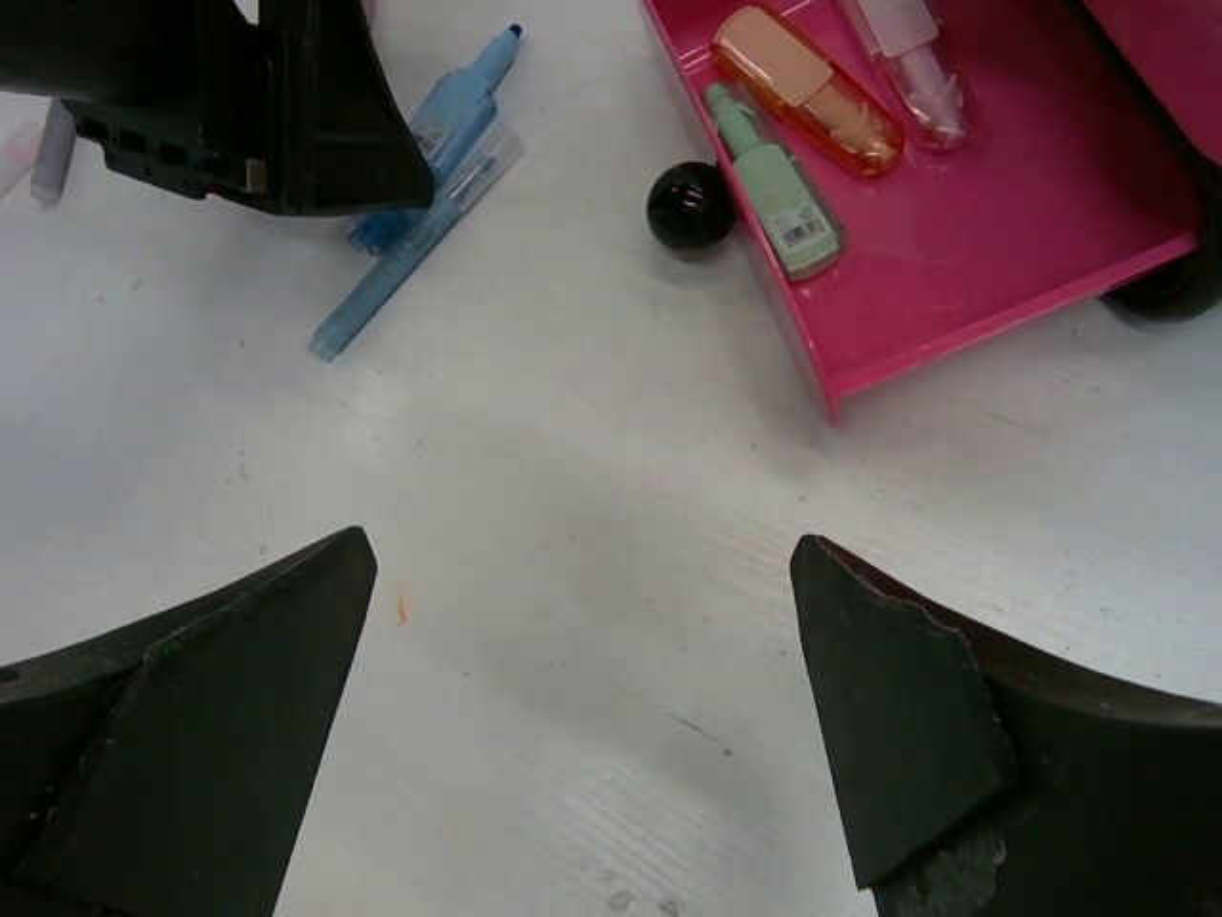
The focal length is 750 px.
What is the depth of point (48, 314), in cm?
33.7
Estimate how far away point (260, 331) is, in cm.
31.0
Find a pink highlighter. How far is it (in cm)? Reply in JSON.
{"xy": [905, 46], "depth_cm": 25.3}
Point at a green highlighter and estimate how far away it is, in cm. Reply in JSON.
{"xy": [804, 230], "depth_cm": 24.6}
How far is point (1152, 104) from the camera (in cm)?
19.1
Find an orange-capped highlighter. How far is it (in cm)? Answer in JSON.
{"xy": [795, 81], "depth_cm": 26.2}
